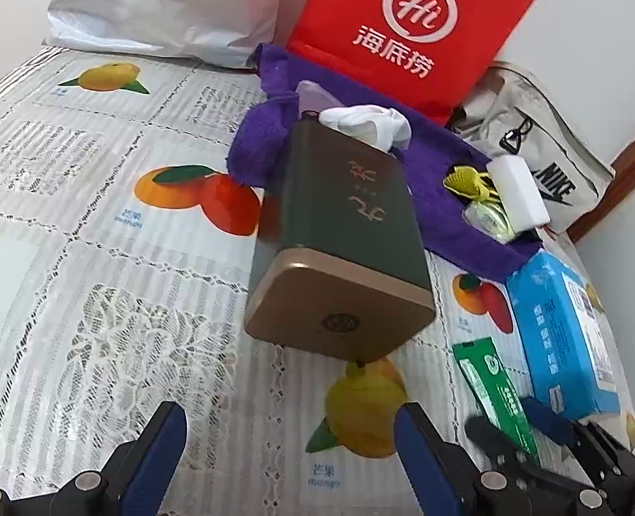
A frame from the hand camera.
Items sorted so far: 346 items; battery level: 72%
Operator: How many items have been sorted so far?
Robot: So far, 346 items have been sorted.
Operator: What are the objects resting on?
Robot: A pale tablecloth printed with fruit
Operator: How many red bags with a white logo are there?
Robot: One red bag
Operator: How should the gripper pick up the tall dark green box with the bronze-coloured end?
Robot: Grip it gently across its narrower sides and keep it steady so the smooth surface doesn't slip.
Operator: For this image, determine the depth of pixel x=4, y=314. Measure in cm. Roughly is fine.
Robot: 12
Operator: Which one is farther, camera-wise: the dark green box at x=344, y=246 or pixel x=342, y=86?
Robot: pixel x=342, y=86
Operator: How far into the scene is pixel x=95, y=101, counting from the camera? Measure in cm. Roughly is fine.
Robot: 24
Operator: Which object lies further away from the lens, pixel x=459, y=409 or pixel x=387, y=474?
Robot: pixel x=459, y=409
